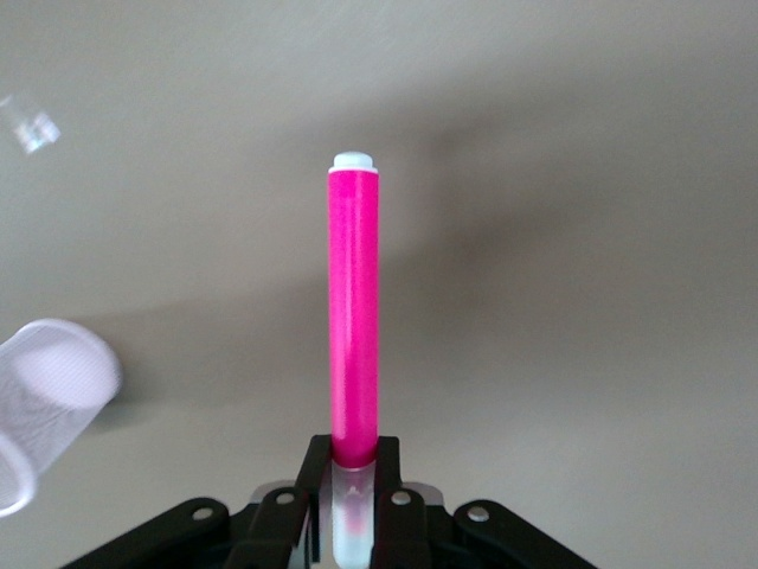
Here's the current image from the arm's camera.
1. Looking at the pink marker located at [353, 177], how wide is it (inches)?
Close to 0.6 in.
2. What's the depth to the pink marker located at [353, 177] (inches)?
That's 5.2 in.
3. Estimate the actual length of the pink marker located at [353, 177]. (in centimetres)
It comes to about 9.8 cm.
